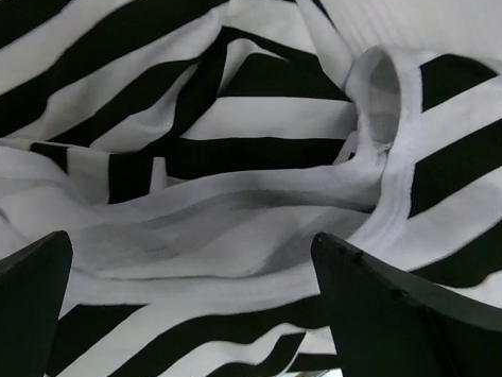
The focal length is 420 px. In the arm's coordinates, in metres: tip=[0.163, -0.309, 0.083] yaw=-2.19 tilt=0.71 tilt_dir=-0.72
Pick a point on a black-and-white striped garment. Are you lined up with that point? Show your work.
Black-and-white striped garment: pixel (138, 85)
Where the gripper would land if it went straight down: (191, 235)
Error right in the picture ≈ -0.022 m
Error up in the picture ≈ 0.060 m
Picture right, in the arm's axes = (cos(yaw), sin(yaw)) = (cos(-2.19), sin(-2.19)) = (-0.580, -0.814)
Picture up, in the arm's axes = (-sin(yaw), cos(yaw)) = (0.814, -0.580)
Move = error right × picture right + error up × picture up = -0.022 × (-0.580, -0.814) + 0.060 × (0.814, -0.580) = (0.062, -0.017) m
Goal = tip + move = (0.163, -0.309) + (0.062, -0.017) = (0.225, -0.326) m
Length of the move = √(0.062² + (-0.017)²) = 0.064 m
Lined up (within 0.02 m)? 0.064 ≥ 0.02, so no
